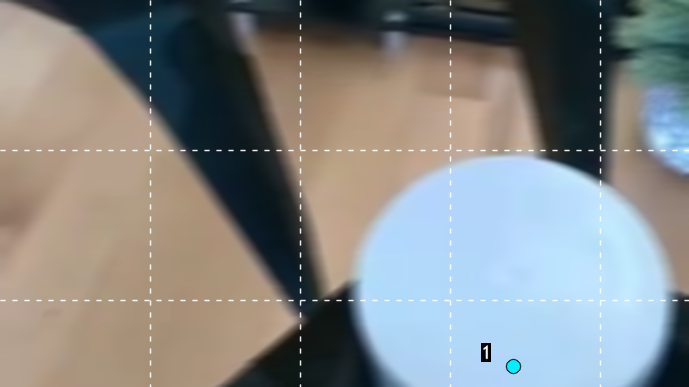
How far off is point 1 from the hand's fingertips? 1.3 in.
